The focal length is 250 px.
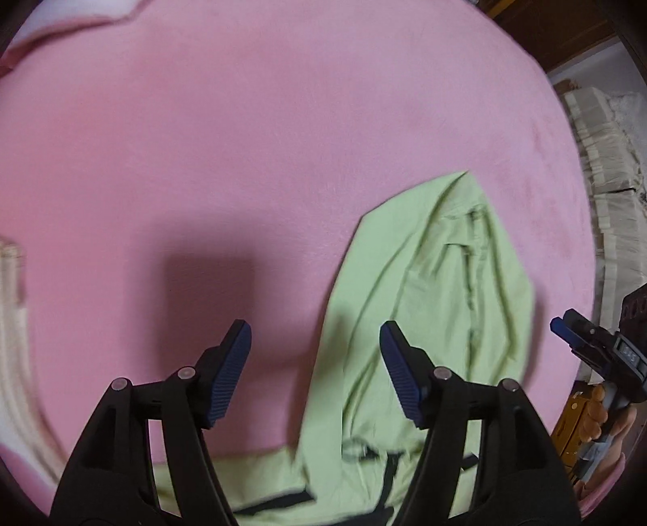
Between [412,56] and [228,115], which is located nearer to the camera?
[228,115]

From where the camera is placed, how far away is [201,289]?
0.562 ft

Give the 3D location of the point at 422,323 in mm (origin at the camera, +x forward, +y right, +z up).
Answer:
(206, 93, -55)

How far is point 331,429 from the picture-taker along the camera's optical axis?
17.7 cm

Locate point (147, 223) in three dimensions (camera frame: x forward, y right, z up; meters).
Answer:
(0.160, -0.134, 0.029)

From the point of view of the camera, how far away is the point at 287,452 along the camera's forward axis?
7.01 inches

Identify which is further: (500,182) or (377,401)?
(500,182)

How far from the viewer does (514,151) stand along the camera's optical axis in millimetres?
322

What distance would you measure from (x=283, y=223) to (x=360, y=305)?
0.089 metres

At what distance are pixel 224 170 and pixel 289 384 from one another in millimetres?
183

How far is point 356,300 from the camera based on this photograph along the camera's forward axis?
0.632 ft

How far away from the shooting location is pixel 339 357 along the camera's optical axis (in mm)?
184

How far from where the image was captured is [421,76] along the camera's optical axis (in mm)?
258

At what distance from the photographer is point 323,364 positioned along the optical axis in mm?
180

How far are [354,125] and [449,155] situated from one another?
12.9 centimetres

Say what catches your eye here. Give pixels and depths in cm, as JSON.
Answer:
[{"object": "jacket hood", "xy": [437, 283], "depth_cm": 21.2}]

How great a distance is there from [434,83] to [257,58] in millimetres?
248
